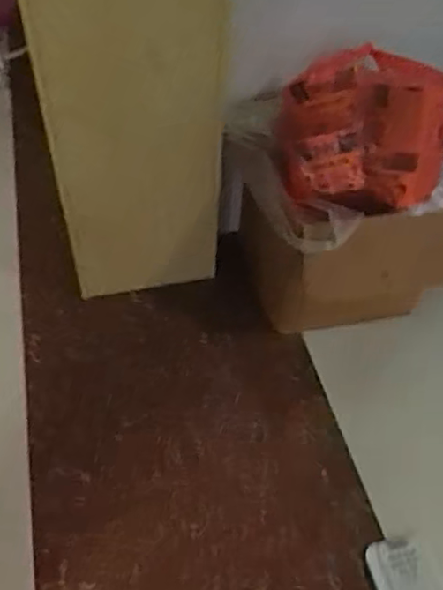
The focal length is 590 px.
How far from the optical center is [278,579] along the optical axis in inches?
38.20

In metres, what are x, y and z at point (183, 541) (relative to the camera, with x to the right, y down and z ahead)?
(-0.064, 0.419, 1.022)

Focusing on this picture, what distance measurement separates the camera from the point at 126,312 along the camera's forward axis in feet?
4.336

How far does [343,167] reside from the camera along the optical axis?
0.963 metres

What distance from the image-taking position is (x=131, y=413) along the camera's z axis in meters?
1.183

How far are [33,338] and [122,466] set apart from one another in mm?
365

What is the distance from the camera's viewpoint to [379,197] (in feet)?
3.223

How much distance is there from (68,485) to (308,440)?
0.444 meters

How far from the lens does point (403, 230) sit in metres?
1.000

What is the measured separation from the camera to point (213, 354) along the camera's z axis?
123.6 centimetres

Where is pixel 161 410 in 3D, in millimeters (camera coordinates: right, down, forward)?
(-119, 229, 1181)

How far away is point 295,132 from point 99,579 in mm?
813

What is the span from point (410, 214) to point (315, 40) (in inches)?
15.80

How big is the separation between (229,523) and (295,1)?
2.992 ft

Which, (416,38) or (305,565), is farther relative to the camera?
(416,38)

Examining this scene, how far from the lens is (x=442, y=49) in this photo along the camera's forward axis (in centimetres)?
114.7

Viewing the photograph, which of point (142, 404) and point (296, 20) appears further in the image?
point (142, 404)

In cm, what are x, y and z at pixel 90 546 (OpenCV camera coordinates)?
(-22.1, 42.3, 100.7)

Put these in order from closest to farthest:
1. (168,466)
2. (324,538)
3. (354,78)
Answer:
(354,78)
(324,538)
(168,466)

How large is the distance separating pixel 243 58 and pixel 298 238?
0.475 m

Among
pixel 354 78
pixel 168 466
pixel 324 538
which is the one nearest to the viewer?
pixel 354 78

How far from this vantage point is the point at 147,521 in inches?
41.03

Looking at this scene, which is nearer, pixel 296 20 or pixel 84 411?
pixel 296 20
